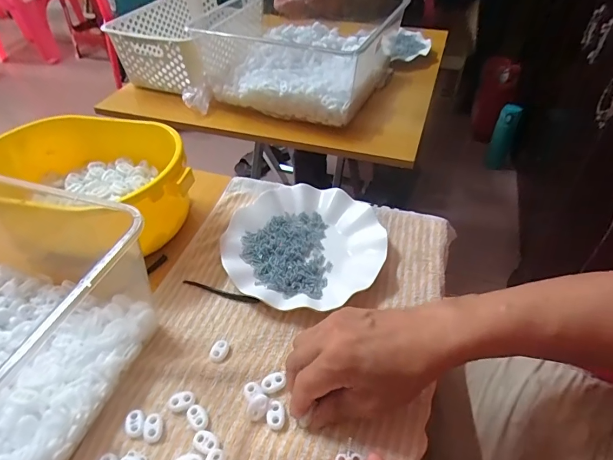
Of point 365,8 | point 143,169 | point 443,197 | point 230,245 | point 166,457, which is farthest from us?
point 443,197

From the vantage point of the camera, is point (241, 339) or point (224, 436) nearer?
point (224, 436)

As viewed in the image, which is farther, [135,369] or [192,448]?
[135,369]

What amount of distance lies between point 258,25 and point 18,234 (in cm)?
62.5

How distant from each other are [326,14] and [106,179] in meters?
0.870

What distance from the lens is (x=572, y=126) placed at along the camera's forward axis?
129.4 cm

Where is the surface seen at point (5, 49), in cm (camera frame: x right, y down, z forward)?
(-170.1, -102.0, 221.7)

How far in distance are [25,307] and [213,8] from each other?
76.4 centimetres

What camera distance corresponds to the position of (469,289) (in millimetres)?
1092

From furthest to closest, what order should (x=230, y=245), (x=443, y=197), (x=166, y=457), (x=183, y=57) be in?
1. (x=443, y=197)
2. (x=183, y=57)
3. (x=230, y=245)
4. (x=166, y=457)

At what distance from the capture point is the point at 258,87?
0.643 meters

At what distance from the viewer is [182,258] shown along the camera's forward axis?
465 millimetres

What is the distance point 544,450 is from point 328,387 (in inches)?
9.50

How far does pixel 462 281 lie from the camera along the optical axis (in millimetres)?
1099

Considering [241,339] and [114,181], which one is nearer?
[241,339]

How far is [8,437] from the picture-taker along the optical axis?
0.977 feet

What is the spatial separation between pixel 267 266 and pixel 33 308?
0.781ft

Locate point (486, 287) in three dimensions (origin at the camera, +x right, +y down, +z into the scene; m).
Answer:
(0.506, 0.160, 1.103)

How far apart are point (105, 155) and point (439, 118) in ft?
4.551

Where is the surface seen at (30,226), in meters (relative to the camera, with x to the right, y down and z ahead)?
(-0.329, -0.004, 0.467)

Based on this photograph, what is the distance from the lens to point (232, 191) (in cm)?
54.6

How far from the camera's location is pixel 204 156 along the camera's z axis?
4.578 ft

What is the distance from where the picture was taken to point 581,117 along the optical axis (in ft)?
4.159
